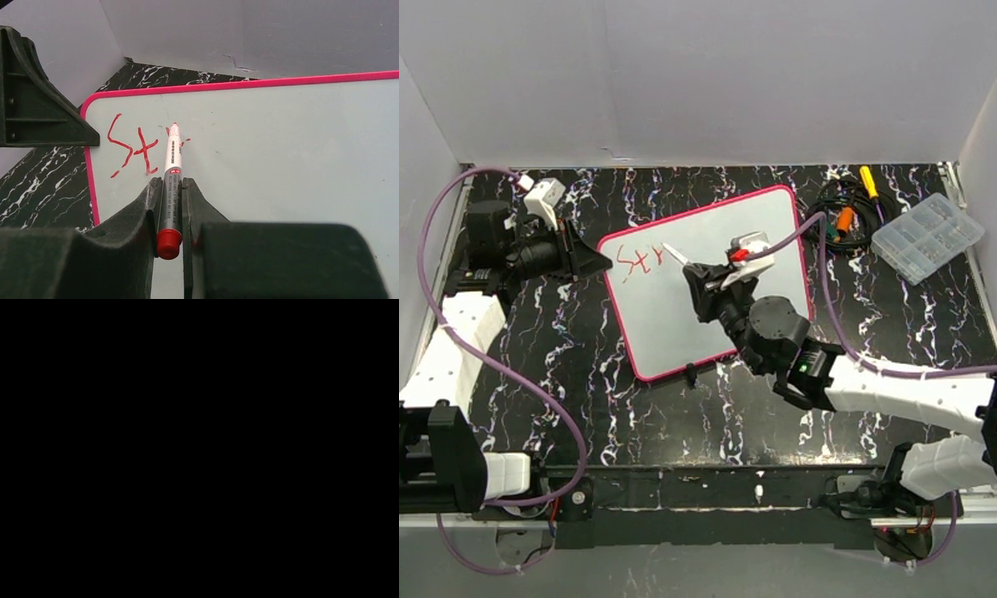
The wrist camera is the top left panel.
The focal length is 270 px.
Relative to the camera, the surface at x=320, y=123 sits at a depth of 22.1cm.
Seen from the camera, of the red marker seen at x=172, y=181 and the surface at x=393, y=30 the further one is the surface at x=393, y=30.
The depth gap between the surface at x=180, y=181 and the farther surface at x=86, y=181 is 36.0cm.
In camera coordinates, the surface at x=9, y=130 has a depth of 21.9cm.
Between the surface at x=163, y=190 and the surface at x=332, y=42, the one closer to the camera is the surface at x=163, y=190.
